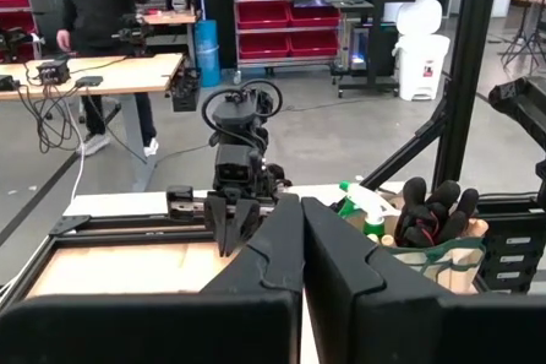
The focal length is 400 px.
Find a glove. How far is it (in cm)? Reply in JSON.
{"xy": [429, 226], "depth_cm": 51.1}
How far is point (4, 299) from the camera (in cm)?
61.6
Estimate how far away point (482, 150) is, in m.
2.909
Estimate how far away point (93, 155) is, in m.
2.976
